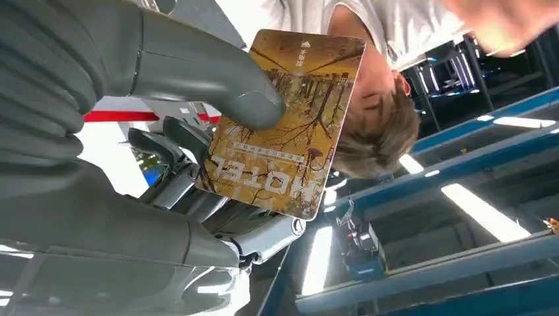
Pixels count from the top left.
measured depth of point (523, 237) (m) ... 1.99
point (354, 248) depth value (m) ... 2.08
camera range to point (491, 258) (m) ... 2.01
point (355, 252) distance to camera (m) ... 2.06
